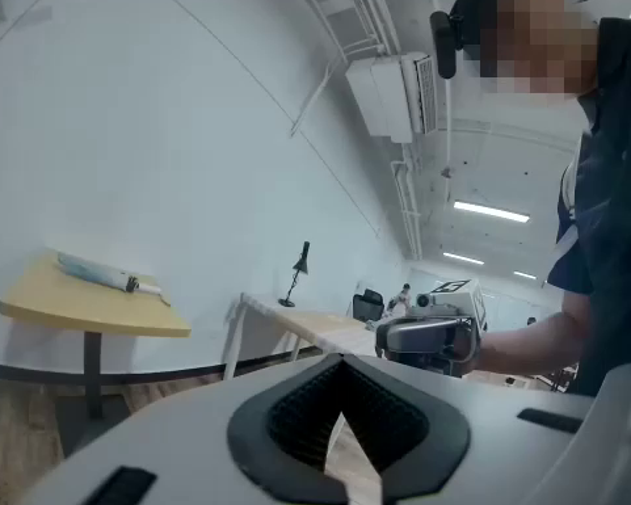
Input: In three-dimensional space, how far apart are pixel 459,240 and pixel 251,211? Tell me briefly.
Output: Roughly 21.1 ft.
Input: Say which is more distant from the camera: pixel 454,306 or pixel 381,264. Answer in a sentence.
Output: That would be pixel 381,264.
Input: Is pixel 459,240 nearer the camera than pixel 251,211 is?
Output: nope
